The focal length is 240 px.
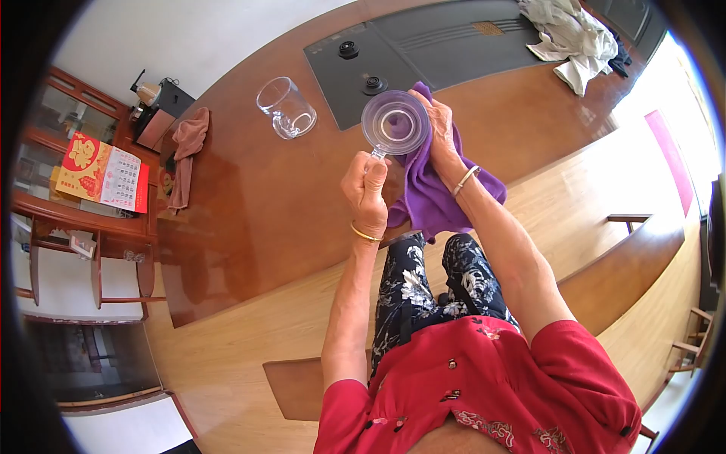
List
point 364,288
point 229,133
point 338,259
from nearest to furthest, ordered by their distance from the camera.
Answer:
point 364,288
point 338,259
point 229,133

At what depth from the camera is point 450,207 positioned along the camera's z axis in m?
0.336

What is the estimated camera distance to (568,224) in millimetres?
823

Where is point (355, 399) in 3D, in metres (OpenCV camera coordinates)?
(-0.019, 0.221, 0.252)

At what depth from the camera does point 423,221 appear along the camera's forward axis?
0.339 meters

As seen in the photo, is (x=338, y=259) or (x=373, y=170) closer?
(x=373, y=170)

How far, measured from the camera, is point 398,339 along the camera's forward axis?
0.456 metres

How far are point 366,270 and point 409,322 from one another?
22.2 centimetres

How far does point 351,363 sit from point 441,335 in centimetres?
15.8

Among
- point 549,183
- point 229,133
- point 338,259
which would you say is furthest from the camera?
point 549,183

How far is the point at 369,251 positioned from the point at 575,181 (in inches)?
47.31

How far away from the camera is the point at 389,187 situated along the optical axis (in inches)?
17.71

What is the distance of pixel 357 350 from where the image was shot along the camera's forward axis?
34.3 cm

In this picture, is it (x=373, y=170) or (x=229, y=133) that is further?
(x=229, y=133)

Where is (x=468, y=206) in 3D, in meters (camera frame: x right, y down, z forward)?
(0.137, -0.035, 0.306)

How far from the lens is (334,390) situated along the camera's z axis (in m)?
0.261

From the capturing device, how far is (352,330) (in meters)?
0.335

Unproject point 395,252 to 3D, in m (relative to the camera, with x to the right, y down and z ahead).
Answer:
(0.066, 0.054, 0.619)

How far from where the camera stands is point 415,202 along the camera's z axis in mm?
336

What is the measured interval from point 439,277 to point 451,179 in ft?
2.327

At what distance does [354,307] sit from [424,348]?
14.0cm

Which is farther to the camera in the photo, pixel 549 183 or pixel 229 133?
pixel 549 183

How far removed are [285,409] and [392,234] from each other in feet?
2.407
